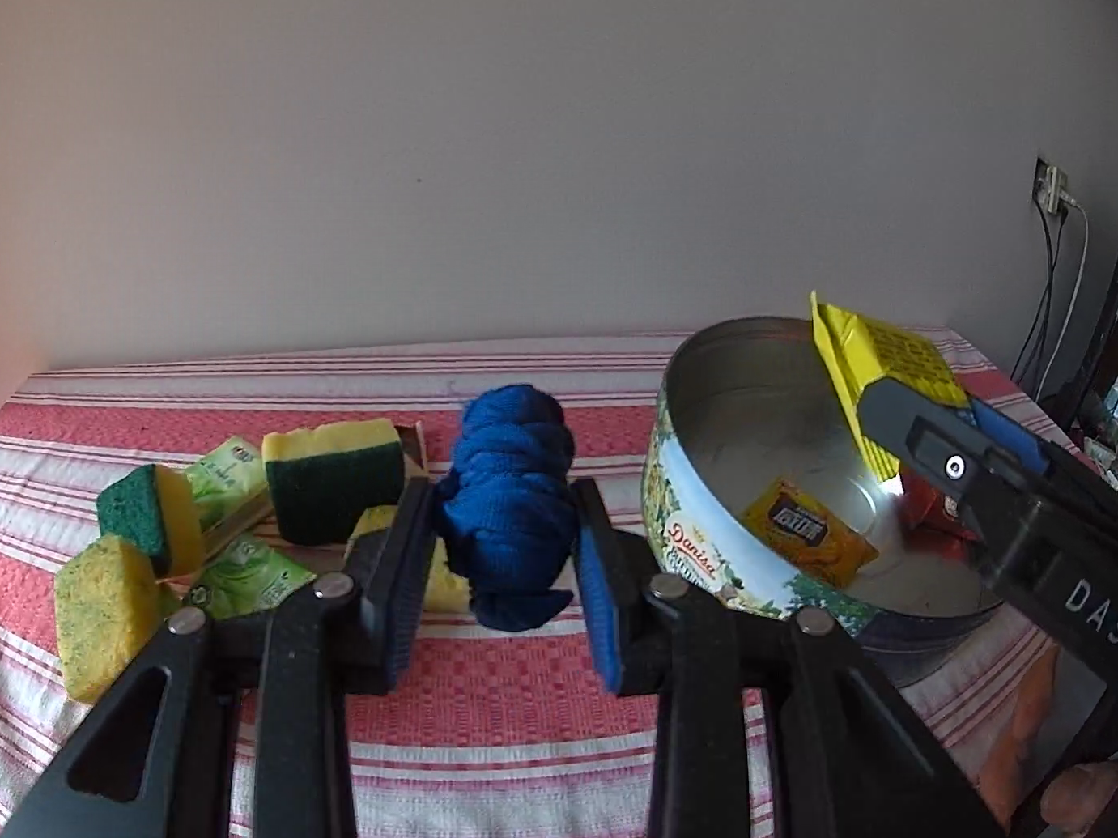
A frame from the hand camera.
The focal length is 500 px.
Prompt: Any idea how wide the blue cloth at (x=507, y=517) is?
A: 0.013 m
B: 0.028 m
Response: B: 0.028 m

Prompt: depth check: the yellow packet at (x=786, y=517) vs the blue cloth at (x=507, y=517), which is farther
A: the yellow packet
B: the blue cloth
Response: A: the yellow packet

